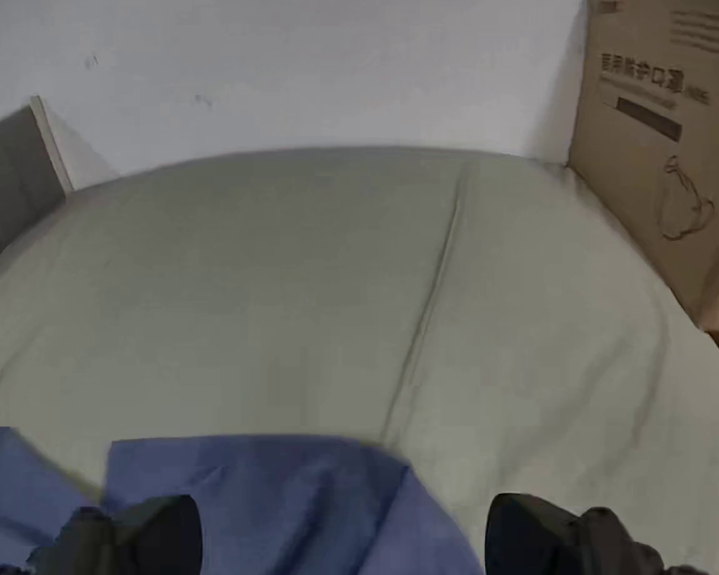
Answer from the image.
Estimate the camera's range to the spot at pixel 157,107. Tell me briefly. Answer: Its depth is about 0.802 metres.
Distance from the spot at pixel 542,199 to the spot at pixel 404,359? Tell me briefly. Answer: Estimated: 0.468 metres.
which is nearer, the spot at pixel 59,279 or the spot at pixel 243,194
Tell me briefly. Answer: The spot at pixel 59,279 is nearer.
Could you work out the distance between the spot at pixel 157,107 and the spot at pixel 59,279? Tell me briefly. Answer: Around 0.590 metres, point to point.
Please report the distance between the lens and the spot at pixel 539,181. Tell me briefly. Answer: Estimated at 0.664 metres.
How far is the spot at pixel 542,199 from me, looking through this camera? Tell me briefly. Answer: 0.589 metres from the camera.
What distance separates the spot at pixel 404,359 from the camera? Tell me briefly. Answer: Around 0.305 metres.
